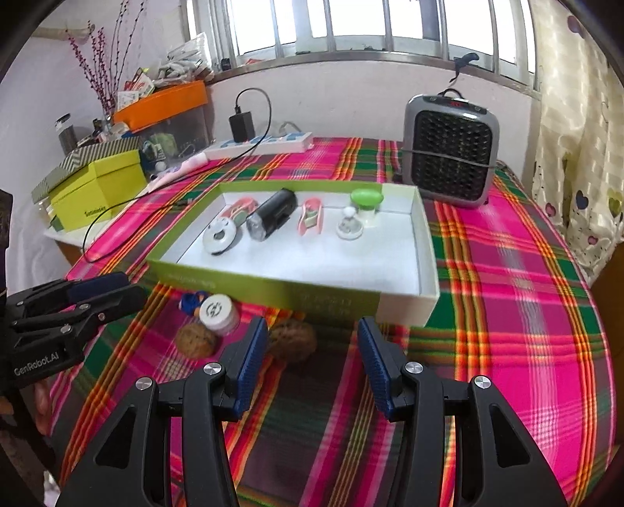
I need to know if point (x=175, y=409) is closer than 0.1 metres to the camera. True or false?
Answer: True.
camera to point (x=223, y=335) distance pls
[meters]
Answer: 0.165 metres.
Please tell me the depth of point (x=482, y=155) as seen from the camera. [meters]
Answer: 0.194 metres or so.
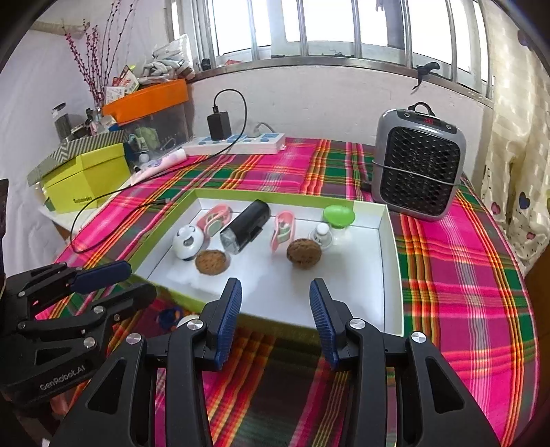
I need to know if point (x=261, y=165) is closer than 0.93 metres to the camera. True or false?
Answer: True.
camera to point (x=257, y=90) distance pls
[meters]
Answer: 0.496 metres.
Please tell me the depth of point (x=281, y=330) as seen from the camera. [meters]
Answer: 0.133 metres or so.
